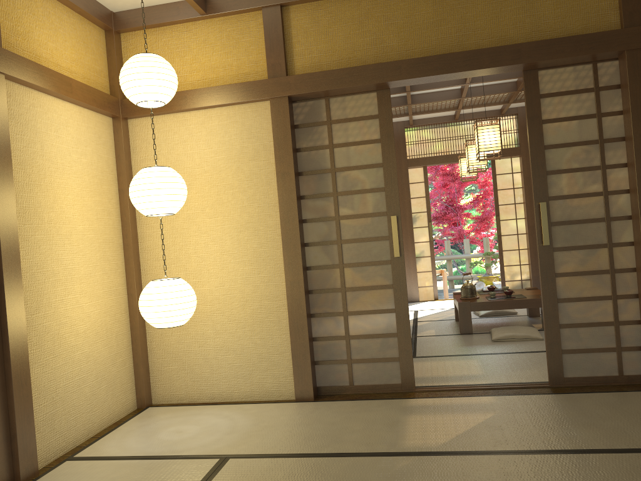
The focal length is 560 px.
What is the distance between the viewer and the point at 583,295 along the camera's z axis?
388 cm

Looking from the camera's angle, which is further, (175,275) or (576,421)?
(175,275)

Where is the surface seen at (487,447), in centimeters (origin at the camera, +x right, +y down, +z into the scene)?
(87, 108, 291)

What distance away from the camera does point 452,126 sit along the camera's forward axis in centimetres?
909

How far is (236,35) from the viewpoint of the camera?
416 centimetres

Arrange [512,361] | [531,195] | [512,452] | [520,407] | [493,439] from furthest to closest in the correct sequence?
[531,195] > [512,361] > [520,407] > [493,439] > [512,452]

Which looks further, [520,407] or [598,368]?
[598,368]

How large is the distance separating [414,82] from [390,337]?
1.86 m

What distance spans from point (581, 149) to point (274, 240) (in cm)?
227

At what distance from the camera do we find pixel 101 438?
11.7 ft

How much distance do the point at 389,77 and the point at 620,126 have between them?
1.62 meters

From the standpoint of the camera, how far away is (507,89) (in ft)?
24.2

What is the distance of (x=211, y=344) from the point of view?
423 cm

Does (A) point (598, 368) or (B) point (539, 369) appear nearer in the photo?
(A) point (598, 368)

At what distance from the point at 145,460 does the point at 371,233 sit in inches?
83.8

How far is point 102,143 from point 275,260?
1.53 meters

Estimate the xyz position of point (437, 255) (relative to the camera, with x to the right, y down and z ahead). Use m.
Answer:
(3.22, 0.41, 15.30)

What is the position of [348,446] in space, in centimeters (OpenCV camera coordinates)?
(16, 114, 308)

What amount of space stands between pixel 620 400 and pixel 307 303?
6.99ft

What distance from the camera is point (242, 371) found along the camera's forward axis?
4.20 metres

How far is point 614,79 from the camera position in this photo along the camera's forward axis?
3815 millimetres

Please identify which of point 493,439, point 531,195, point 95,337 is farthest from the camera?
point 531,195

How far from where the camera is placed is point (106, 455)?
3.27 metres
